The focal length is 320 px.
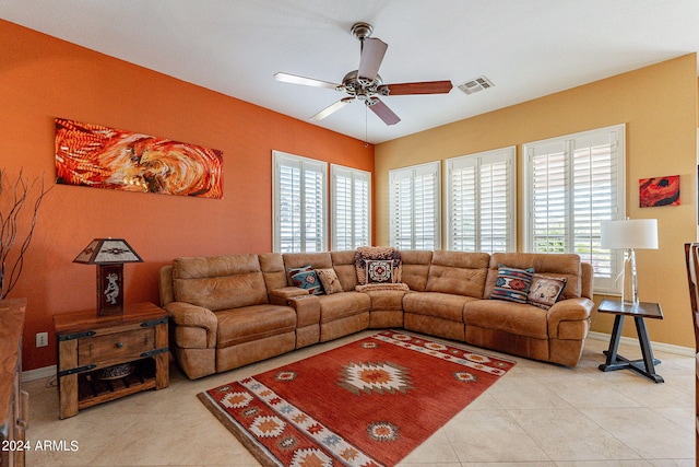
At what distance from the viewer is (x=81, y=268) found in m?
2.93

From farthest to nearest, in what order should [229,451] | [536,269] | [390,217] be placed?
1. [390,217]
2. [536,269]
3. [229,451]

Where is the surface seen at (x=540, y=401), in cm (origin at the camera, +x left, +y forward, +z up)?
(-142, 236, -125)

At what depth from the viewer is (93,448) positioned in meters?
1.86

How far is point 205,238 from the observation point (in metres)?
3.78

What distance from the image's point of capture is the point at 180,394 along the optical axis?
251 cm

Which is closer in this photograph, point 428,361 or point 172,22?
point 172,22

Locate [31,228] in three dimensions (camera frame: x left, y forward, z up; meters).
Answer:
(2.71, 2.70, 0.05)

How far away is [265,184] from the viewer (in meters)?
4.37

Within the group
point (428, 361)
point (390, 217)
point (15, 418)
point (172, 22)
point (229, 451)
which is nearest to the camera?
point (15, 418)

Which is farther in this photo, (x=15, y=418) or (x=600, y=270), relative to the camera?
(x=600, y=270)

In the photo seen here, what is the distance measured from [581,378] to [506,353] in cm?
70

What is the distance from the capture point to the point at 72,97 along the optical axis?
2887 mm

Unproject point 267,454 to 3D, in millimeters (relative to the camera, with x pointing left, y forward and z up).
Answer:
(470, 1810, -1258)

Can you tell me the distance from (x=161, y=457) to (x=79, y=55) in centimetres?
341

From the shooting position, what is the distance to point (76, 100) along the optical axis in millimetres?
2908

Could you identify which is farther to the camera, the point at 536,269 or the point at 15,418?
the point at 536,269

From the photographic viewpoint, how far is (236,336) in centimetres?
288

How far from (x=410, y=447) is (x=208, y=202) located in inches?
128

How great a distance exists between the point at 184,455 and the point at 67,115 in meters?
3.01

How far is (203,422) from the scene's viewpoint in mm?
2121

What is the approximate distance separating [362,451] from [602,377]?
2.29 metres

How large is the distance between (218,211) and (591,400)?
4.03 meters
